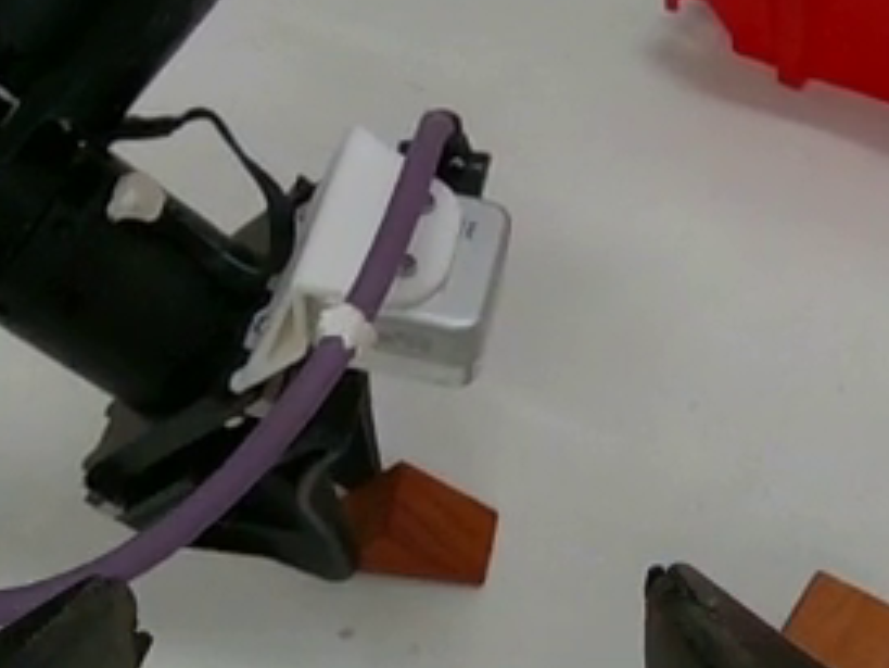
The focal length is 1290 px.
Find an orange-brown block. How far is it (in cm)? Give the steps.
Position in the image: (421, 529)
Opposite edges: (414, 575), (426, 474)
Apparent size = √((426 − 414)² + (575 − 474)²) = 102 px
Real size ≈ 3.4 cm
Depth = focal length × real size ÷ apparent size = 1290 × 3.4 ÷ 102 = 43.0 cm
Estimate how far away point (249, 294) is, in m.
0.348
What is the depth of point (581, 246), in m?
0.494
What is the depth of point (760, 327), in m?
0.457
